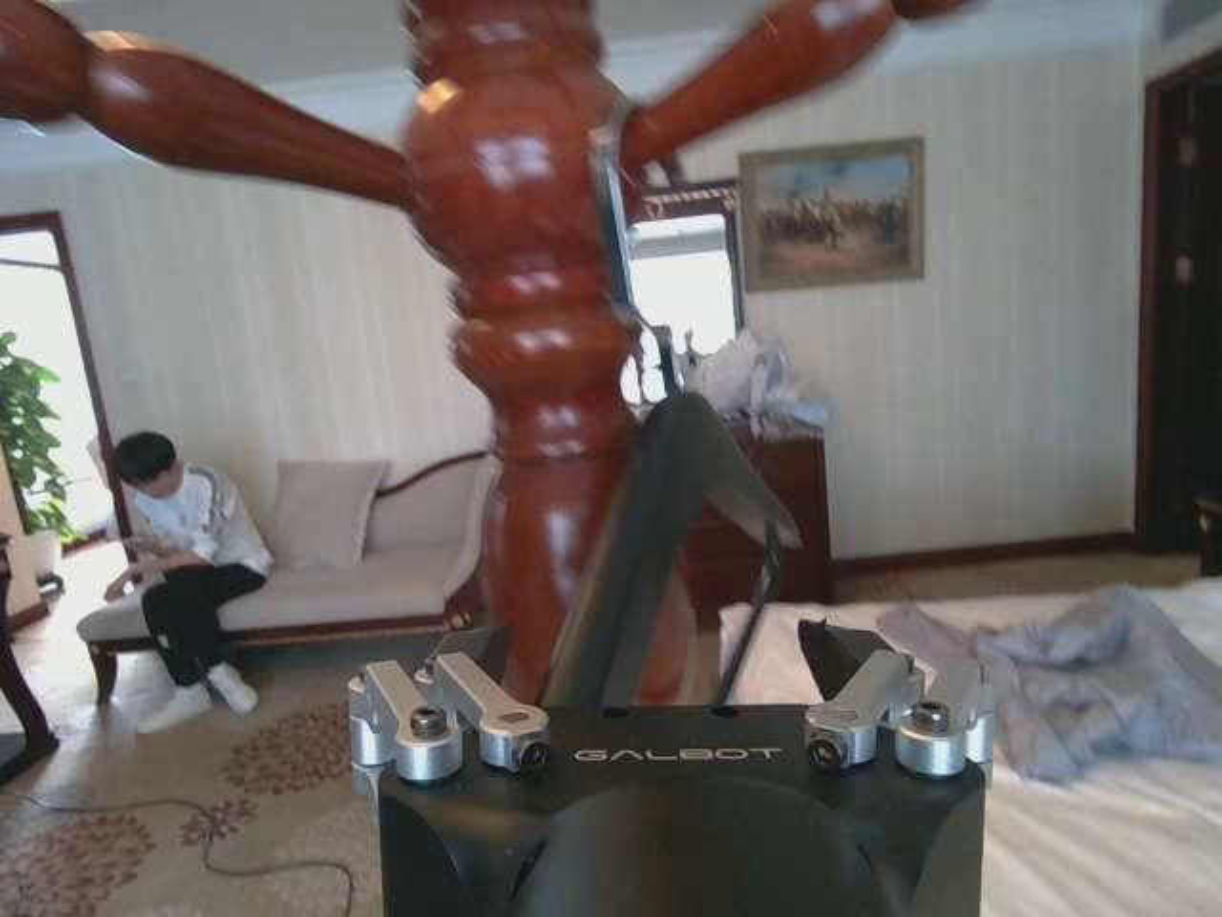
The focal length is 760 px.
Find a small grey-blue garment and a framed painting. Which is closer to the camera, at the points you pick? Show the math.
Small grey-blue garment: pixel (1104, 679), depth ~ 113.8 cm
Framed painting: pixel (833, 214), depth ~ 336.3 cm
Depths: 113.8 < 336.3
Closer: small grey-blue garment
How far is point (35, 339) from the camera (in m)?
3.728
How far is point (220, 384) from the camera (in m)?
3.546
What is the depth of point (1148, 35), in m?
3.174
